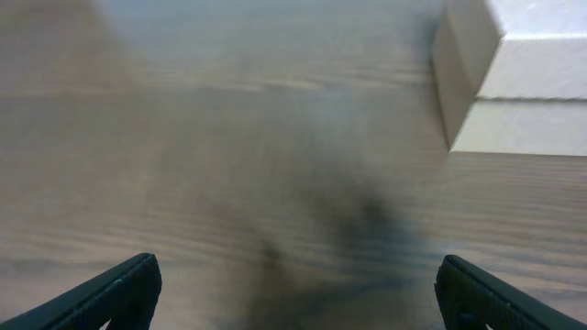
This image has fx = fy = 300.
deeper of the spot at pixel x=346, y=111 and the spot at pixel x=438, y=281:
the spot at pixel x=346, y=111
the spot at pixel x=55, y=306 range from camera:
6.2 centimetres
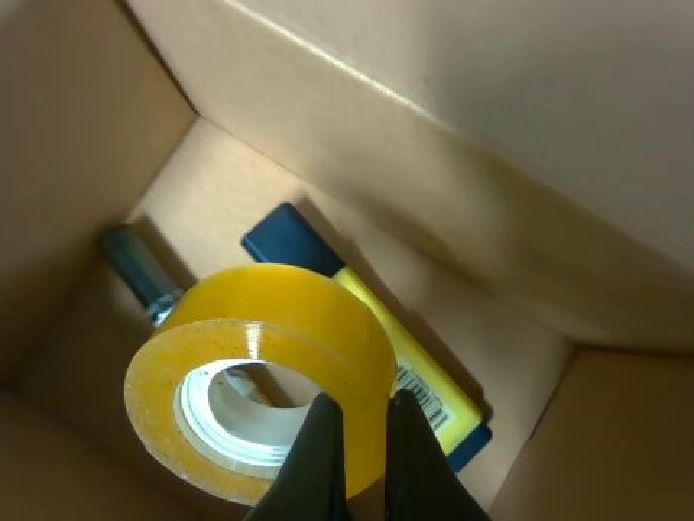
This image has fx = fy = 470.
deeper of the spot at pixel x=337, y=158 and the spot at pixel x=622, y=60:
the spot at pixel x=337, y=158
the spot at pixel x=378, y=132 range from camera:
11.2 centimetres
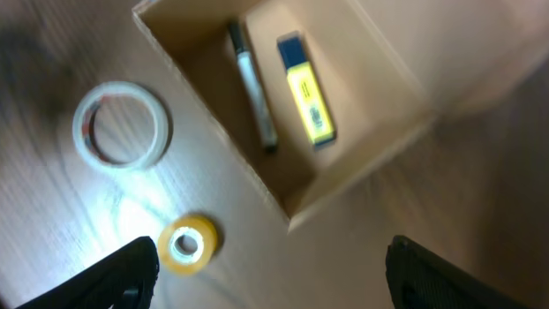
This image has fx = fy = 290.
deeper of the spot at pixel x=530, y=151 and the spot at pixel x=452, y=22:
the spot at pixel x=530, y=151
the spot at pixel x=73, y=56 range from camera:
29.5 centimetres
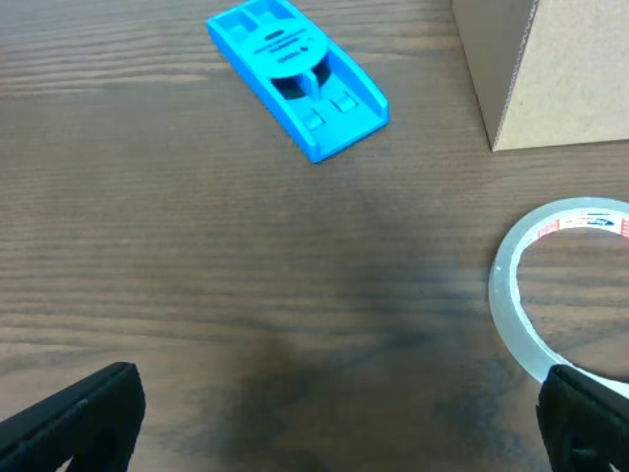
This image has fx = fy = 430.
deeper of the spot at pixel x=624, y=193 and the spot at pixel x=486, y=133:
the spot at pixel x=486, y=133
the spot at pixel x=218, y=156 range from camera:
25.2 centimetres
